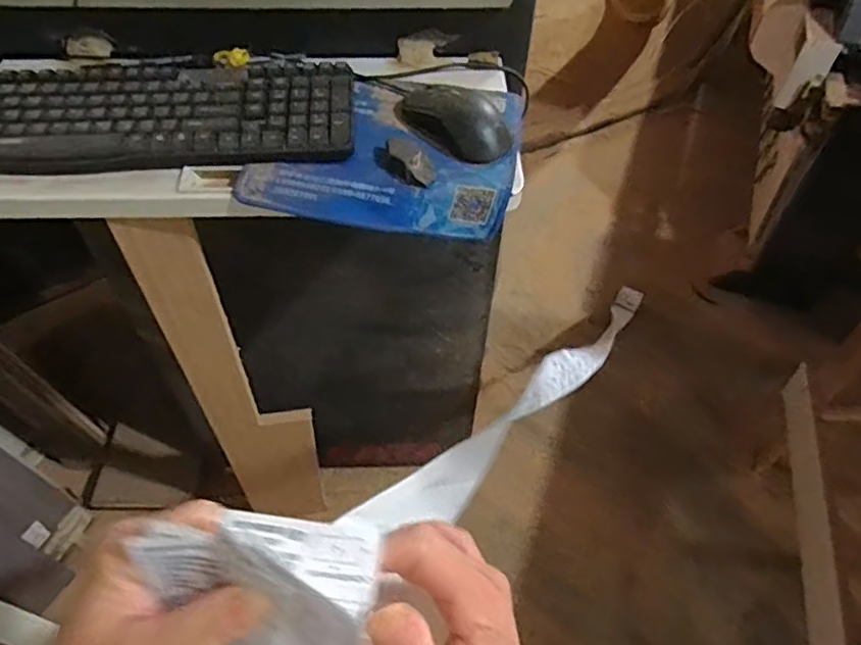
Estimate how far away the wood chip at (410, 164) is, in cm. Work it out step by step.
Edge pixels: (391, 137), (433, 182)
Real span ≈ 5.4 cm
Span in pixels = √((433 - 391)² + (182 - 137)²) = 62 px
Focal length ≈ 620 px
Distance from the camera = focal length × real span / span in pixels = 620 × 5.4 / 62 = 54.0 cm
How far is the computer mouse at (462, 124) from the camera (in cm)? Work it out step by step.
Edge pixels: (409, 90), (506, 154)
Real span ≈ 11.0 cm
Span in pixels = √((506 - 409)² + (154 - 90)²) = 116 px
Distance from the camera = focal length × real span / span in pixels = 620 × 11.0 / 116 = 58.8 cm
